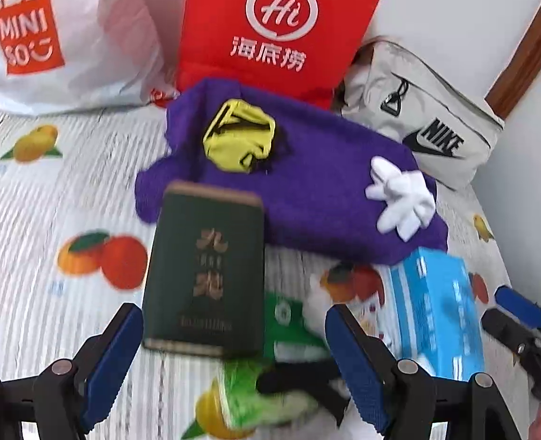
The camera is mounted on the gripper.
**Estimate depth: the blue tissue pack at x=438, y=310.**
24 centimetres.

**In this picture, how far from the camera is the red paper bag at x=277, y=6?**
28 centimetres.

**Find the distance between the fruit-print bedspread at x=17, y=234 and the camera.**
19 centimetres.

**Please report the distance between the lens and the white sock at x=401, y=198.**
31 centimetres.

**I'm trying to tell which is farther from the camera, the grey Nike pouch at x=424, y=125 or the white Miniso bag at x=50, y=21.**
The grey Nike pouch.

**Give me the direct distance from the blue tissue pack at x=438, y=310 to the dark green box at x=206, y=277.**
22 centimetres.

